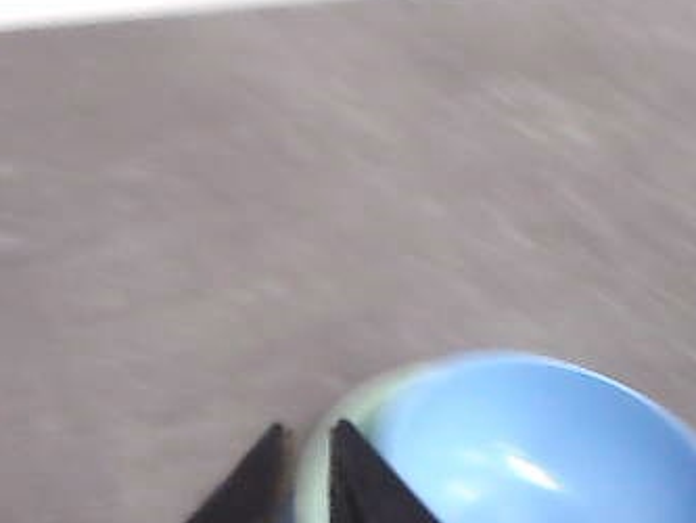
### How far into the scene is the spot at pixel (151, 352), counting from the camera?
46.9 cm

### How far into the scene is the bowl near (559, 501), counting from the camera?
41.6 cm

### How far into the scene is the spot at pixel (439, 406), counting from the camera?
40.3 cm

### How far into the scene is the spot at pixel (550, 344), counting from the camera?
51.9 cm

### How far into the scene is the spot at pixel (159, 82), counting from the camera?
69.0 cm

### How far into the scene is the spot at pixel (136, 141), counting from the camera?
62.2 cm

